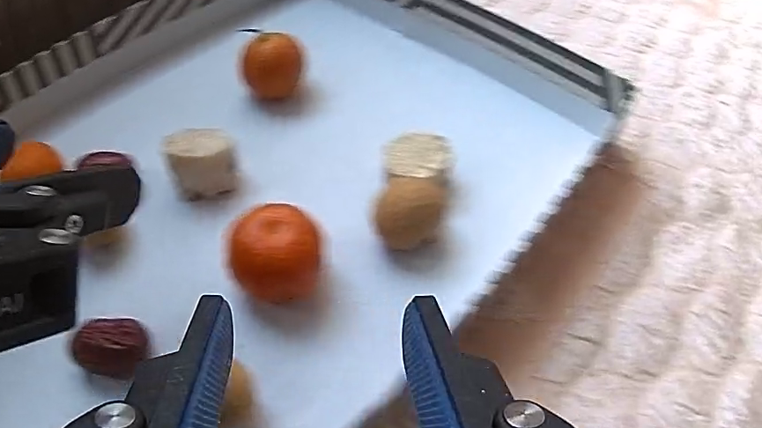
### Of the brown fruit at x=110, y=347 and the beige round slice at x=198, y=156, which is a longer way from the camera?
That would be the beige round slice.

### Determine whether the beige round slice at x=198, y=156 is narrower than 4 cm. (yes/no)
yes

